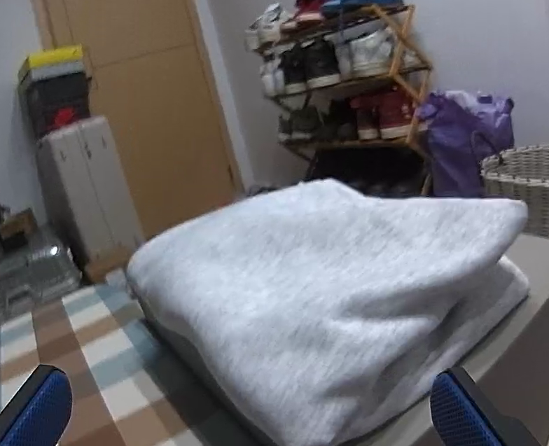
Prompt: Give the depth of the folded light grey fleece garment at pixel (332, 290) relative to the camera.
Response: 0.9 ft

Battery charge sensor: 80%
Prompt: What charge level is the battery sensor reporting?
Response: The battery sensor reports a charge of 80%.

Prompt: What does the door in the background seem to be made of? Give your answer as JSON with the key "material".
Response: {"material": "wood"}

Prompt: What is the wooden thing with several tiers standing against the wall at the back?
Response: It is a rack holding shoes.

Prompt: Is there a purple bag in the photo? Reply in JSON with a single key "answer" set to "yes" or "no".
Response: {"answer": "yes"}

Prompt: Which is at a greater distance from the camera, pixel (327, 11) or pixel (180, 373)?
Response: pixel (327, 11)

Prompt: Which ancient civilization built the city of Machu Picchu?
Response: Machu Picchu was built by the Inca.

